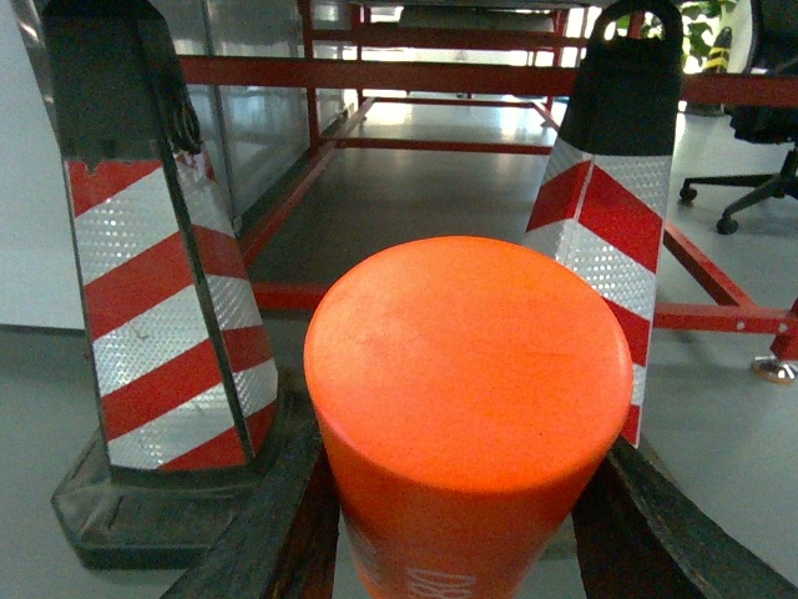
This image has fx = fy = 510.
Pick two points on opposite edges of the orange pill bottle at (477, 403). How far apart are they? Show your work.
True size ≈ 5.5 cm
Opposite edges: (433, 237), (524, 575)
Size in the image = sqrt((524 - 433)^2 + (575 - 237)^2) = 350 px
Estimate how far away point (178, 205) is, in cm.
54.4
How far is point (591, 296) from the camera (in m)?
0.07
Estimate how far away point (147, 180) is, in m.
0.53
